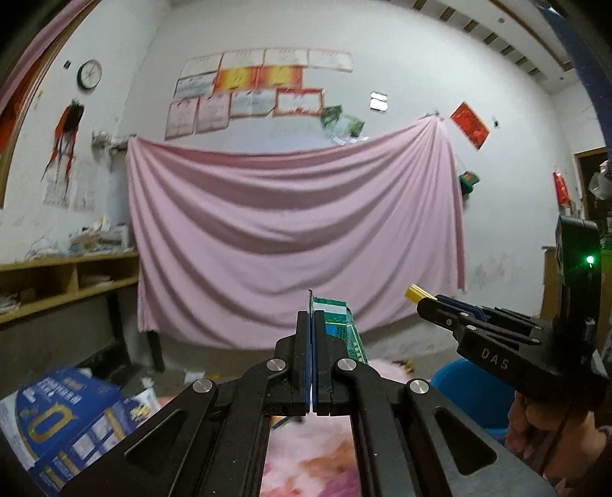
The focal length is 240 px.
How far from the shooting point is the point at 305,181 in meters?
1.080

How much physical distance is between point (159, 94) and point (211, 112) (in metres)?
0.470

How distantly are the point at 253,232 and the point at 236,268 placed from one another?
18.5 centimetres

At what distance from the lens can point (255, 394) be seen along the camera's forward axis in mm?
64

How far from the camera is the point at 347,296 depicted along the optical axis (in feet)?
3.622

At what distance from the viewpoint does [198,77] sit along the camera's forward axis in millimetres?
1030

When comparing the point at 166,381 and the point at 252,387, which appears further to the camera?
the point at 166,381

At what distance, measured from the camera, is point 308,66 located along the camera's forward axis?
3.608 ft

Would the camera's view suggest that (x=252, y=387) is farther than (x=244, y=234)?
No

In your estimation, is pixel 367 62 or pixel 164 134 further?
pixel 367 62

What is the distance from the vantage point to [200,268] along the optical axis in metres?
0.996

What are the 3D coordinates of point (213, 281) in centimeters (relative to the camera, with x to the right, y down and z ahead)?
(-42.7, 10.9, 100.6)

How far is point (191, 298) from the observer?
98.2 cm

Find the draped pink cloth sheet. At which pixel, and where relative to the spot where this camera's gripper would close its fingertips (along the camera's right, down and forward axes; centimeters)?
[295,237], offset (-5.5, -12.9, 95.4)

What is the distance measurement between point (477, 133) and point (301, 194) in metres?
1.453

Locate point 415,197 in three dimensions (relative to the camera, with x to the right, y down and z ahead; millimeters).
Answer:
(587, -328, 1140)

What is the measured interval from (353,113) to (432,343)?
146.6cm

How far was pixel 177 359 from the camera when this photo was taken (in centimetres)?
110.1
